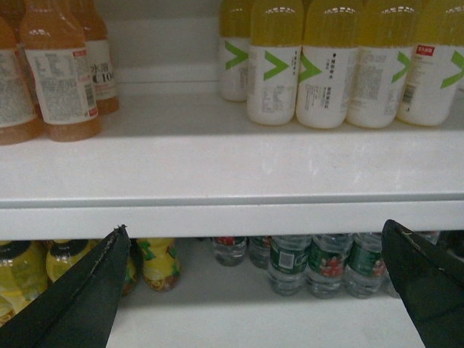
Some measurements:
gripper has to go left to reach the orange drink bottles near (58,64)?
yes
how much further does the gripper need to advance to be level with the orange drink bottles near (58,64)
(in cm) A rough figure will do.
approx. 28 cm
